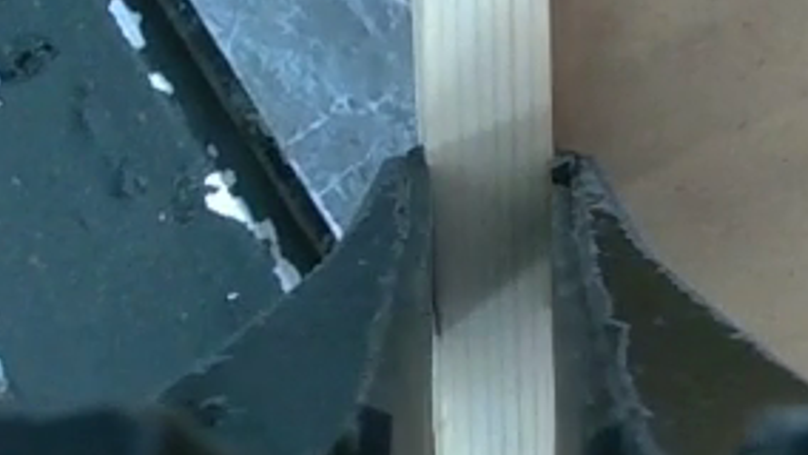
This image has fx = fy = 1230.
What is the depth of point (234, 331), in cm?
16.0
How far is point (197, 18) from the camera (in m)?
0.151
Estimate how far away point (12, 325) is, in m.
0.156
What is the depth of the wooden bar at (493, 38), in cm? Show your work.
Actual size ≈ 1.6 cm
Opposite edges: (414, 43), (550, 36)
Apparent size = sqrt((550 - 414)^2 + (43 - 36)^2) = 136 px
Distance from the camera = focal length * actual size / apparent size = 1230 * 1.6 / 136 = 14.5 cm
